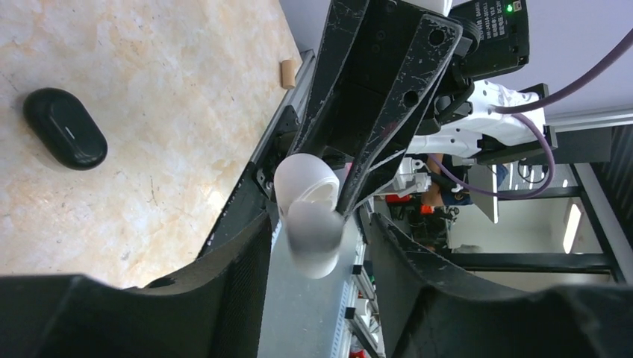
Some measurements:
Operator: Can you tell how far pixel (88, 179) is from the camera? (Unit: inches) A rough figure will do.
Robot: The depth is 11 inches.
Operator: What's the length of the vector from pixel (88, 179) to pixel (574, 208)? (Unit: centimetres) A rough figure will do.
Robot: My estimate is 557 centimetres.
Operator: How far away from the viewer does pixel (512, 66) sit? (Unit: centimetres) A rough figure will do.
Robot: 23 centimetres.
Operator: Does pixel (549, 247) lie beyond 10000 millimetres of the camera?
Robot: no
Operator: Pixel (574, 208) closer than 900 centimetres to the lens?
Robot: yes
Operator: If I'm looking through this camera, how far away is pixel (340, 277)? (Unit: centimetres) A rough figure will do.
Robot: I'd say 81 centimetres.
